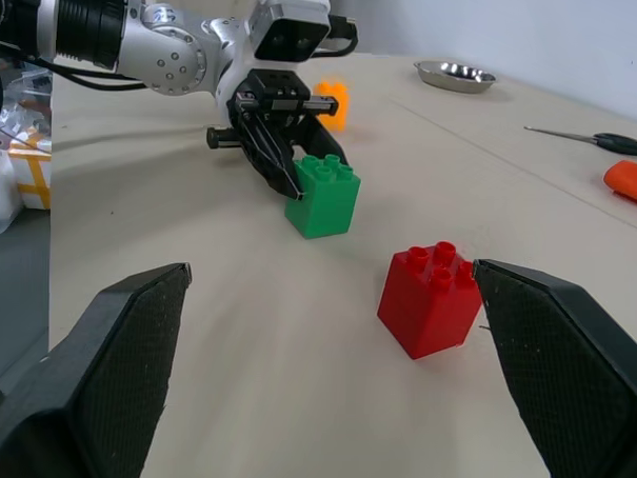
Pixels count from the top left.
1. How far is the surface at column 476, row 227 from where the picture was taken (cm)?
30.0 centimetres
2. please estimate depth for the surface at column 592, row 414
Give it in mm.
63 millimetres
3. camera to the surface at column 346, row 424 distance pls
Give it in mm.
158 millimetres
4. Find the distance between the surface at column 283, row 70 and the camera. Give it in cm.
30.2 centimetres
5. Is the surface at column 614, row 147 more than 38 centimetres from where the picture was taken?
Yes
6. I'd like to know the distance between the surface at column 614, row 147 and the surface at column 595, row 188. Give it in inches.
7.2 inches
